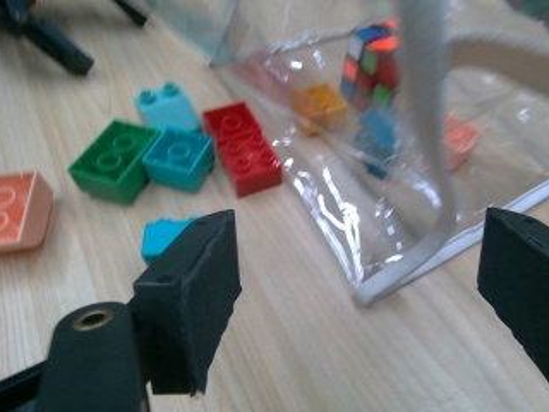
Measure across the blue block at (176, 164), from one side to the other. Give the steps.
Actual span ≈ 3.5 cm
Edges: (171, 184), (186, 133)
Span in the image = √((186 − 171)² + (184 − 133)²) = 53 px
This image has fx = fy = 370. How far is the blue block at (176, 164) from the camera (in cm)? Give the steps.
Depth = focal length × actual span ÷ span in the image = 370 × 3.5 ÷ 53 = 24.4 cm
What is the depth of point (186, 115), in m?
0.251
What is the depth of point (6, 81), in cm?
28.2
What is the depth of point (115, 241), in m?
0.214
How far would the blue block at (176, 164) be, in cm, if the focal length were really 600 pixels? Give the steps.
Depth = focal length × actual span ÷ span in the image = 600 × 3.5 ÷ 53 = 39.6 cm
